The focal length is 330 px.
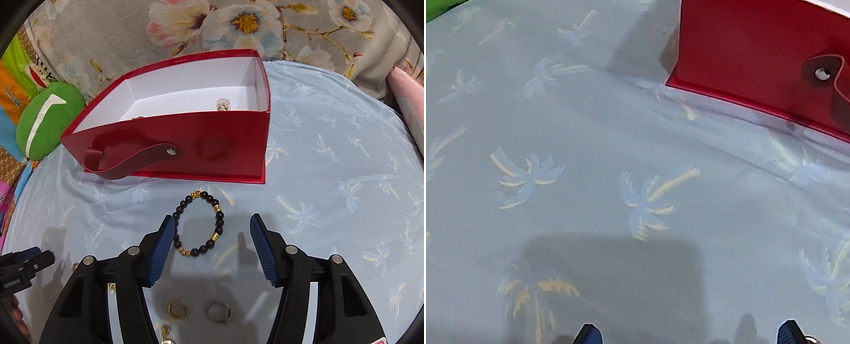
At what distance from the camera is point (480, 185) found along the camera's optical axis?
0.188m

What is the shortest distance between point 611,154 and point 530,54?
14.2 cm

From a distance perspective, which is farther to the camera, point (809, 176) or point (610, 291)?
point (809, 176)

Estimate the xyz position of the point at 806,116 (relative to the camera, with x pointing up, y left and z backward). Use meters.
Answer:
(0.044, -0.118, -0.216)

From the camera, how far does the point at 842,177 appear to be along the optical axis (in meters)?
0.188

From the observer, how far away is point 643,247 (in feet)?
0.530

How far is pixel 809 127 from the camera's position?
0.214 meters

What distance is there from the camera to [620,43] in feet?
0.906

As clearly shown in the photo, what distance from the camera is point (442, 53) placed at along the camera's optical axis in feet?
0.967

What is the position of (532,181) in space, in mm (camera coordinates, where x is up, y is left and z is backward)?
(-3, 61, -188)

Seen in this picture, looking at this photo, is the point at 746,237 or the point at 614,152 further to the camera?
the point at 614,152

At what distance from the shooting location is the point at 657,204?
0.177 meters

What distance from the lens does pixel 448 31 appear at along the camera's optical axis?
329 mm

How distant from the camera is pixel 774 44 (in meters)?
0.183

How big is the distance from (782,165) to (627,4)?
0.242m

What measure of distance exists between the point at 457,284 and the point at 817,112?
0.249 m

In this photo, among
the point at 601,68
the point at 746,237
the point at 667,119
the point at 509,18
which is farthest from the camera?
the point at 509,18

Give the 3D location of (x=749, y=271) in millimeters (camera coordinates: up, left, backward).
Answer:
(-49, -55, -152)

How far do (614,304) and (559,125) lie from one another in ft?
0.402

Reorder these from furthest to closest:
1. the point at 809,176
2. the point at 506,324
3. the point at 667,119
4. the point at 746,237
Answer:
the point at 667,119 > the point at 809,176 > the point at 746,237 > the point at 506,324

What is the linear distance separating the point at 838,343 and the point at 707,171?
0.119m

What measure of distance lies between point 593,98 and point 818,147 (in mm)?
158

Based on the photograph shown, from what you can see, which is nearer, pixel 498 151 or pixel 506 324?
pixel 506 324
